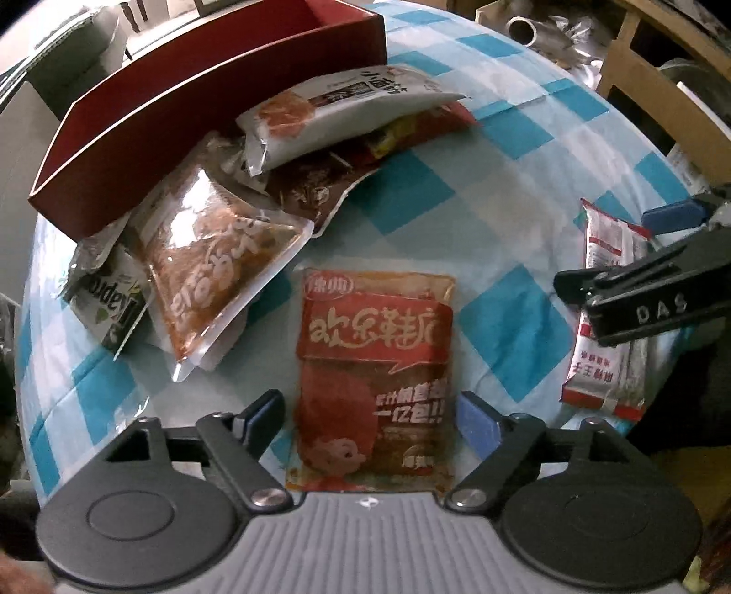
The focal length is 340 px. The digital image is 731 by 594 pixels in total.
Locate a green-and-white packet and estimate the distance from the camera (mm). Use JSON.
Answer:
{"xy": [114, 301], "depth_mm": 162}

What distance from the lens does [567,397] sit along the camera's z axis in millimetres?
148

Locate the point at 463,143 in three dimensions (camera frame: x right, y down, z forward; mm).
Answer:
(65, -120, 204)

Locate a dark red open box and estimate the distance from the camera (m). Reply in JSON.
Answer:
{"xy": [182, 105], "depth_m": 0.163}

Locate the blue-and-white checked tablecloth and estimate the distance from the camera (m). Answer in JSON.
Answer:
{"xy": [480, 214], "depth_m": 0.185}

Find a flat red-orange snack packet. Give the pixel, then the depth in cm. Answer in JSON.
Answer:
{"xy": [375, 370], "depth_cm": 14.3}

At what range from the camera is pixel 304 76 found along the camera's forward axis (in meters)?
0.188

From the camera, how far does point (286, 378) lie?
160mm

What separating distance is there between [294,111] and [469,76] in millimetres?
175

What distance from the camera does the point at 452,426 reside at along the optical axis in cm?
14.7

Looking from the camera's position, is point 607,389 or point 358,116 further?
point 358,116

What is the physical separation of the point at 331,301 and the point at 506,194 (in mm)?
129

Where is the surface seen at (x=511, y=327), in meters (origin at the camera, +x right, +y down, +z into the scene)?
(0.073, 0.004, 0.163)

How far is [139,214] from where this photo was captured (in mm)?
184

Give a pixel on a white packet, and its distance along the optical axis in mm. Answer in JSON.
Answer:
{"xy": [338, 114], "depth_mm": 166}

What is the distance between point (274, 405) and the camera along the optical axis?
12.6 centimetres

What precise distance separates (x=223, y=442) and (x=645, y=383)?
20.7cm

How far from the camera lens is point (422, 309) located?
15.0 cm

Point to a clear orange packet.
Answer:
[214, 270]

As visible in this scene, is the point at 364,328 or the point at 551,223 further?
the point at 551,223

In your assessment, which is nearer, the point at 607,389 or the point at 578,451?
the point at 578,451

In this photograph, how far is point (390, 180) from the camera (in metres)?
0.195

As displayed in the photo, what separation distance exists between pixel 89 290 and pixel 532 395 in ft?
0.880
